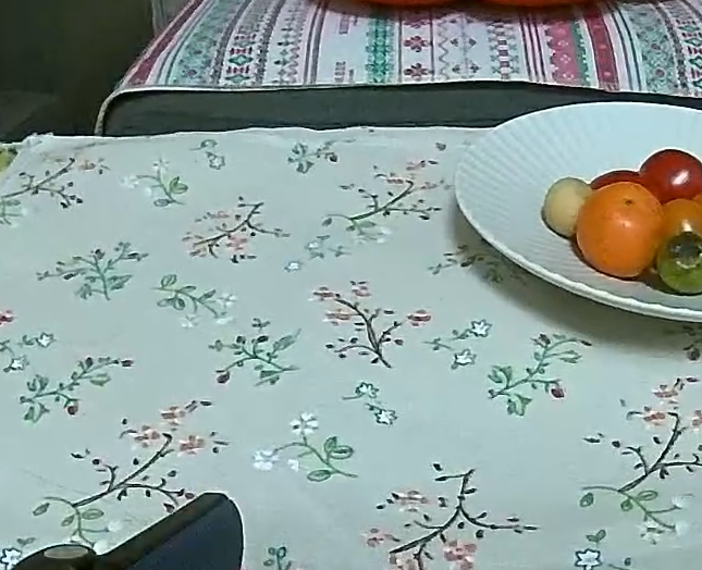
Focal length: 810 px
**The point at (75, 281) farther than the point at (688, 324) by? (in inches) Return JSON.**
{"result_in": 2.2}

**The point at (520, 23) farther than the point at (355, 372) by? (in inches) Return JSON.**
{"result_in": 8.0}

**The point at (193, 222) farther than the point at (233, 330) by? (in inches) Return JSON.**
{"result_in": 2.9}

**Please tell me the depth of the point at (293, 495) as seen from the camera. (in inches) Return JSON.**
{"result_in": 11.2}

